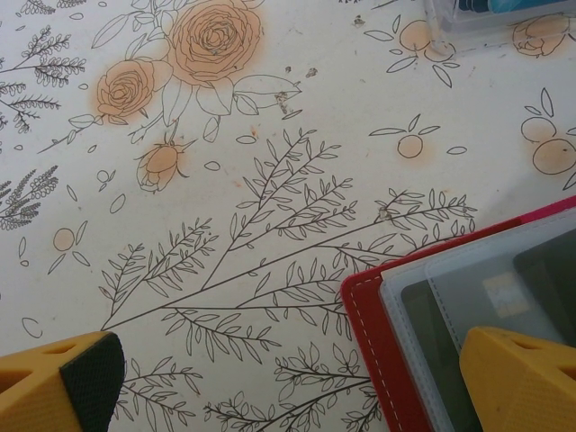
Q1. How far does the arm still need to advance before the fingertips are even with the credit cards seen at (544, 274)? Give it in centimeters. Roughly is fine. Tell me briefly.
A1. The axial distance from the jaws to the credit cards seen at (544, 274) is 1 centimeter.

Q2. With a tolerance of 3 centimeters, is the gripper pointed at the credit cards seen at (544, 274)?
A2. No.

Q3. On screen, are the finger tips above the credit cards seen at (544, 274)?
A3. No.

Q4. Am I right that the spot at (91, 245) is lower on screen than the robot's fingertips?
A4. No.

